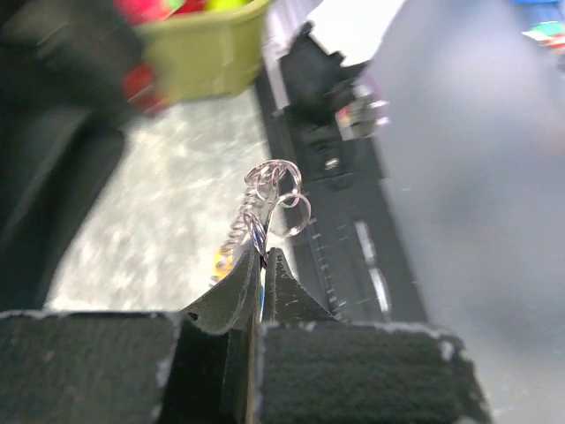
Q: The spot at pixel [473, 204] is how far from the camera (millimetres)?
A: Close to 496 millimetres.
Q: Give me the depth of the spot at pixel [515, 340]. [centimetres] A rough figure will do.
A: Roughly 45 centimetres.
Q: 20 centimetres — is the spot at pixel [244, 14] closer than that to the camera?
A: no
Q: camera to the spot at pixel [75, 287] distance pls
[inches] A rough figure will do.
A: I'd say 16 inches.
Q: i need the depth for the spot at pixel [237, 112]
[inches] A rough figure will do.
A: Depth: 20 inches.
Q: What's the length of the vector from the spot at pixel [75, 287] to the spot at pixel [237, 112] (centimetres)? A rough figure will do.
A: I get 31 centimetres.
